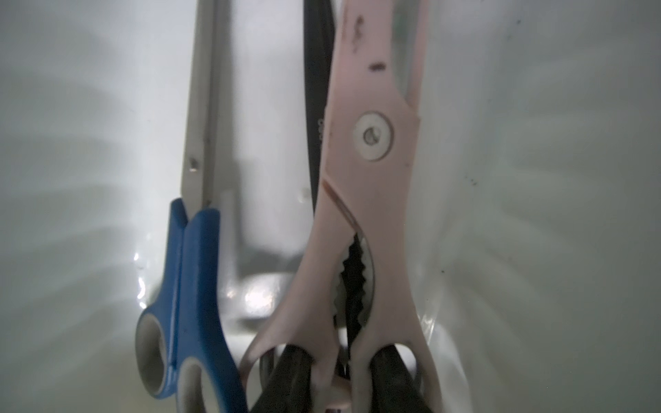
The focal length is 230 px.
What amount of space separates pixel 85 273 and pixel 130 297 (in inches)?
0.76

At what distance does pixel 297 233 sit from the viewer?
97 millimetres

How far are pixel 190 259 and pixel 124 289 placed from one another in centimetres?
5.9

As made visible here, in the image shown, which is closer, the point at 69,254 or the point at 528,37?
the point at 528,37

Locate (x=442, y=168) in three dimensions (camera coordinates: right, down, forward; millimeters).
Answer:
(40, -12, 87)

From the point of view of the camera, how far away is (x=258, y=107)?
0.08 meters

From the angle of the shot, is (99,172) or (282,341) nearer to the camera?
(282,341)

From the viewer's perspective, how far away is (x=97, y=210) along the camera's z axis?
0.298 ft

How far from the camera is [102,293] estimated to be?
0.10 m

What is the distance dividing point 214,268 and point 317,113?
0.06m

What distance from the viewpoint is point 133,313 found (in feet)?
0.34

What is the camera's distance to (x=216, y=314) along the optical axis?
0.07 meters

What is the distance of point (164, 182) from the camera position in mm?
89

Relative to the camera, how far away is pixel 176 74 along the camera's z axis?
0.262 feet

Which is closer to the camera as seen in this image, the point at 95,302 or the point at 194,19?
the point at 194,19

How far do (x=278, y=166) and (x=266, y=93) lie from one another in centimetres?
2.4

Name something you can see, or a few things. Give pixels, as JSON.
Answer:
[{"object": "pink scissors", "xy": [368, 161]}]

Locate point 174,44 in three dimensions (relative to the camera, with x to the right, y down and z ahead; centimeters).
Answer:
(-5.4, -5.0, 7.7)
